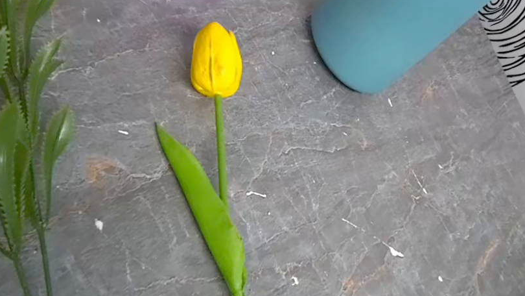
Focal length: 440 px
How wide is the lone tulip, so I know how far to open the claw? -> Approximately 3.3 cm.
Tell me the distance from the viewpoint to the lone tulip. -> Depth: 27.8 cm.
